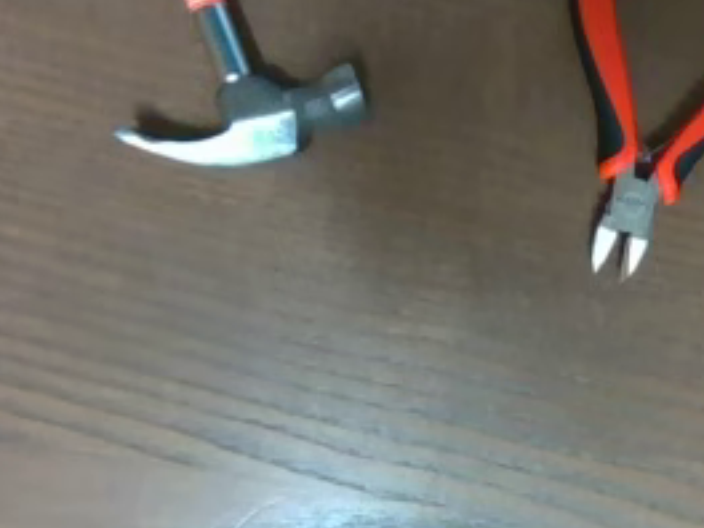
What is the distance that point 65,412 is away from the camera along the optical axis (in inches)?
10.43

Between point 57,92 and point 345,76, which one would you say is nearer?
point 345,76

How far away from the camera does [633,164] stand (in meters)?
0.238

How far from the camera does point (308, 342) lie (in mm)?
257

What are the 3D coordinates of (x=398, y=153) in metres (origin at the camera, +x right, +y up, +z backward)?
(0.014, 0.031, -0.255)

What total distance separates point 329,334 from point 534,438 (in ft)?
0.220

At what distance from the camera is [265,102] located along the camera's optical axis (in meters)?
0.247

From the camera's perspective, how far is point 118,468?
0.862 feet

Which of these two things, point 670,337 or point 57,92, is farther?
point 57,92

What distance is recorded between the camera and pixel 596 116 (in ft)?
0.815

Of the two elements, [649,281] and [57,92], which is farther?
[57,92]

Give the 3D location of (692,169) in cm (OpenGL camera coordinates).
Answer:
(10.0, 2.9, -24.5)

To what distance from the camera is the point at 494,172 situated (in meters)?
0.252

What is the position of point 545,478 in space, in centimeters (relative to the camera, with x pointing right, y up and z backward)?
(5.7, -6.3, -24.8)

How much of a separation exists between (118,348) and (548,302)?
12.3 centimetres

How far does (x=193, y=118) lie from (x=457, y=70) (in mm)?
75

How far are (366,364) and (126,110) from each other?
0.097m

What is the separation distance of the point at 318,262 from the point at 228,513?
0.254 ft

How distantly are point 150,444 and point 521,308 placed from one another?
0.113 metres

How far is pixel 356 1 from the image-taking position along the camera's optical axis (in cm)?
25.8

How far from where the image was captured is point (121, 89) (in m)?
0.265
